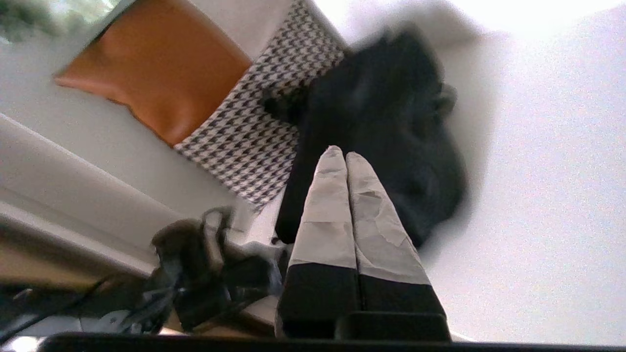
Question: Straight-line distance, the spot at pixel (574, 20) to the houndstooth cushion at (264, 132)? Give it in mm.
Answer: 502

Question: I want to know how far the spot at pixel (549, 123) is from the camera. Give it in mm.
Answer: 372

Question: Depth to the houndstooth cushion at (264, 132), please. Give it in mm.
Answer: 598

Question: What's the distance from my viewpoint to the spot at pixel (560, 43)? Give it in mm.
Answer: 423

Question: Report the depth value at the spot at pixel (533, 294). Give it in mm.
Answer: 294

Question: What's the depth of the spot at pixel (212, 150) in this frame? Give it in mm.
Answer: 579

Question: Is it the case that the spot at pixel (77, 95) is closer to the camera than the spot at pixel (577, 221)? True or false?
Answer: false

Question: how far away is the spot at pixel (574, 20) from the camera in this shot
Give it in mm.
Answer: 431

